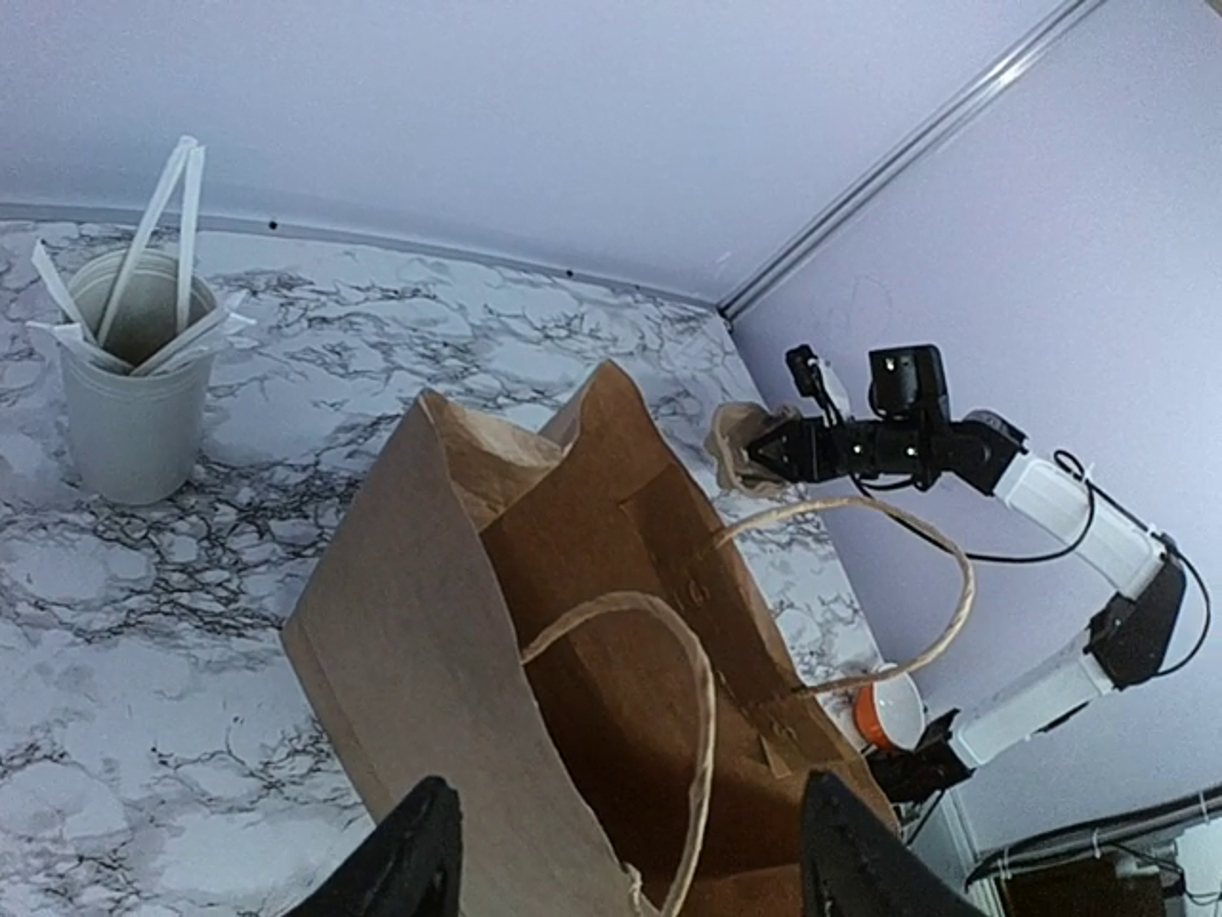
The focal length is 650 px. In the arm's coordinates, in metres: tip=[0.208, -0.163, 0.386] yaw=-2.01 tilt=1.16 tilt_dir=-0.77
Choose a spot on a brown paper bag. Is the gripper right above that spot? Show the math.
Brown paper bag: pixel (583, 511)
Going straight down, the gripper lands at: (285, 825)
Error right in the picture ≈ 0.072 m
Error up in the picture ≈ 0.149 m
Picture right, in the arm's axes = (cos(yaw), sin(yaw)) = (cos(-2.01), sin(-2.01)) = (-0.425, -0.905)
Picture up, in the arm's axes = (-sin(yaw), cos(yaw)) = (0.905, -0.425)
Move = error right * picture right + error up * picture up = 0.072 * (-0.425, -0.905) + 0.149 * (0.905, -0.425) = (0.104, -0.128) m
Goal = tip + move = (0.208, -0.163) + (0.104, -0.128) = (0.312, -0.291) m
Length of the move = sqrt(0.104^2 + (-0.128)^2) = 0.165 m
Lined up (within 0.02 m)? 0.165 >= 0.02, so no
